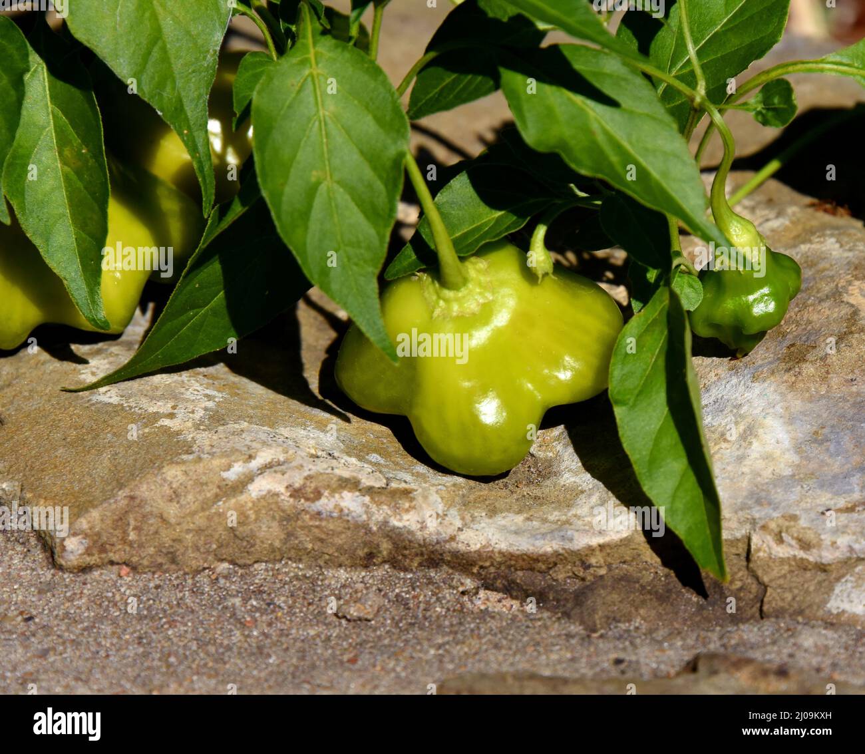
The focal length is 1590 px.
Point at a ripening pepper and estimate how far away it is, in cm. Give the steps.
Position in the image: (484, 355)
Opposite edges: (348, 394), (621, 317)
Apparent size = sqrt((621 - 348)^2 + (394 - 317)^2) = 284 px
Physical size ≈ 5.9 cm
Depth = focal length * physical size / apparent size = 1590 * 5.9 / 284 = 33.0 cm
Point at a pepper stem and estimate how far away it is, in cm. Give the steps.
Position in the image: (438, 229)
Opposite edges: (407, 152), (459, 288)
Apparent size = sqrt((459 - 407)^2 + (288 - 152)^2) = 146 px
Physical size ≈ 3.0 cm
Depth = focal length * physical size / apparent size = 1590 * 3.0 / 146 = 32.7 cm
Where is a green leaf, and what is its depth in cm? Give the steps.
Position in the image: (667, 425)
Opposite edges: (641, 311), (716, 575)
Apparent size = sqrt((716 - 641)^2 + (575 - 311)^2) = 274 px
Physical size ≈ 5.4 cm
Depth = focal length * physical size / apparent size = 1590 * 5.4 / 274 = 31.3 cm
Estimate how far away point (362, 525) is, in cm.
32.5
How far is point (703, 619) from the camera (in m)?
0.31
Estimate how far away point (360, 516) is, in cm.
32.5
